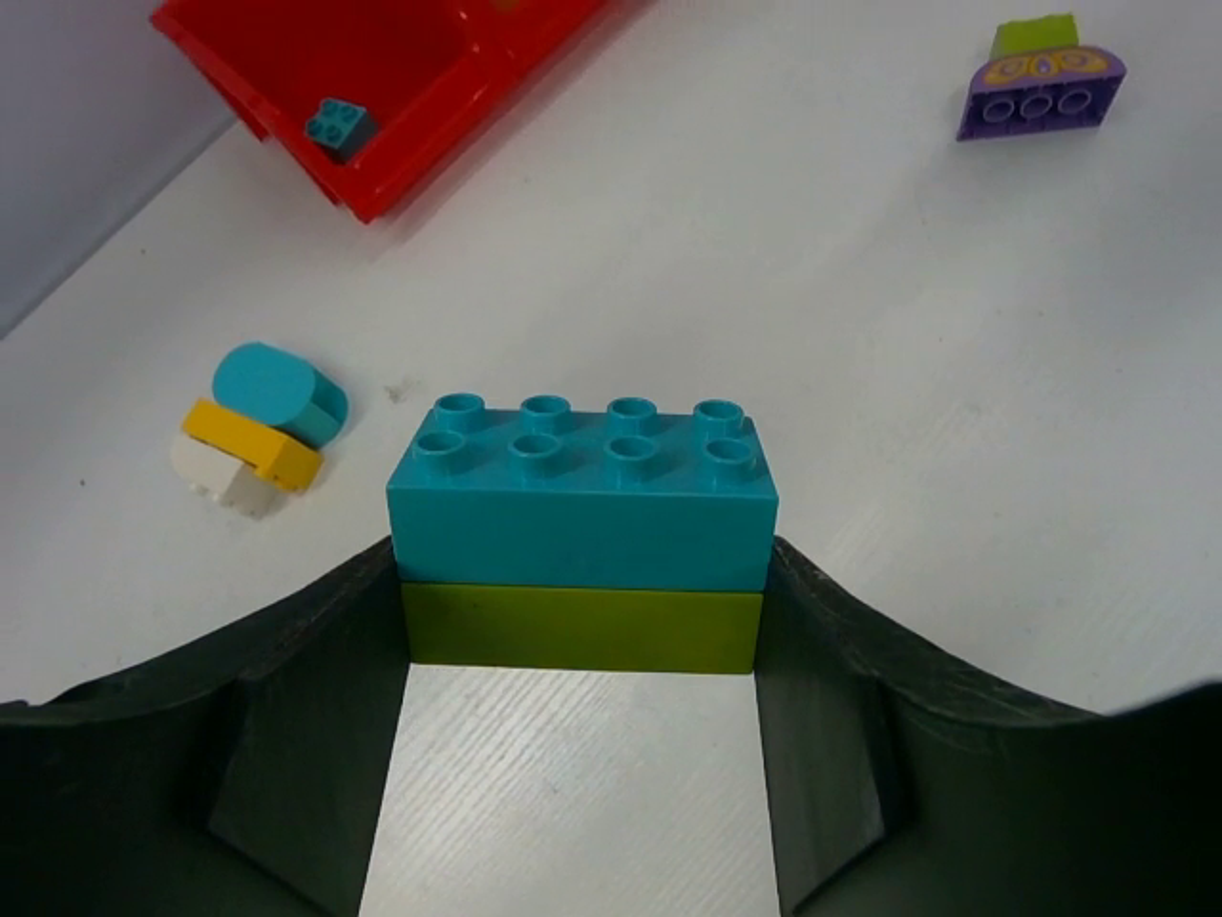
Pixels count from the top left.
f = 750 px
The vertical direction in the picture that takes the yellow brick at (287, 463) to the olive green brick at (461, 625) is down.
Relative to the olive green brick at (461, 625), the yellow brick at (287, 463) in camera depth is farther.
